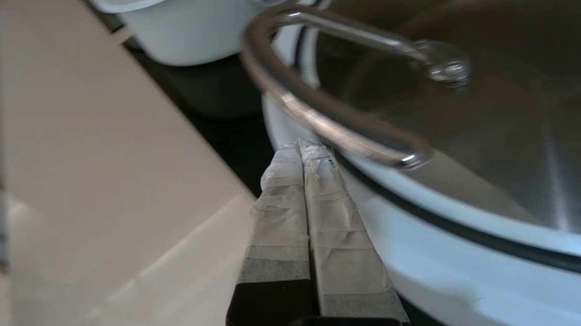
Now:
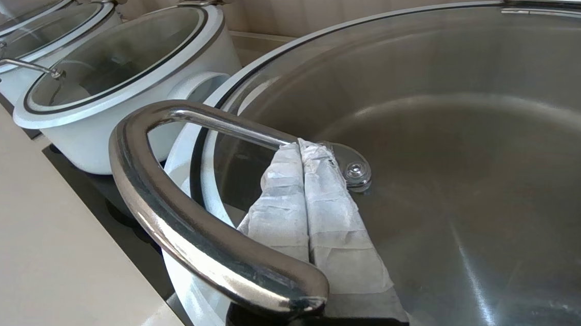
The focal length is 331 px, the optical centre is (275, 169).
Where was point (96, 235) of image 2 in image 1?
[174, 118]
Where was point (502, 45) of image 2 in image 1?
out of view
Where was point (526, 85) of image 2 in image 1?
out of view
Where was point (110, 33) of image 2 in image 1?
out of view
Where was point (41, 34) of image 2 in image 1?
out of view
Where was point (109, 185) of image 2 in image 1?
[187, 78]
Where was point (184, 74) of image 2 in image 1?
out of view
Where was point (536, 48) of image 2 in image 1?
out of view
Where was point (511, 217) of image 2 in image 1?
out of view
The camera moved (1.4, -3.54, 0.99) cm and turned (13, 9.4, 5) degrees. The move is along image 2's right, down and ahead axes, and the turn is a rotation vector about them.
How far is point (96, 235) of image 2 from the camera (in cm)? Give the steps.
In image 1: (174, 118)
Lens distortion: small
Without the rotation = (174, 118) rotated by (-13, -9.4, -5) degrees = (111, 205)
Disparity in y = 205 − 235 = -30 px
Pixels from centre = 205 − 169 = 36 px
Depth = (focal length × move down − pixels from centre × move ahead) ÷ disparity = (331 × (-3.54) − 36 × 0.99) ÷ (-30) = (-1171.74 − 35.64) ÷ (-30) = -1207.38 ÷ (-30) = 40.2 cm
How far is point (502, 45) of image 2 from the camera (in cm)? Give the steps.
In image 1: out of view, so can't triangulate
Depth by eye ≈ 26.5 cm
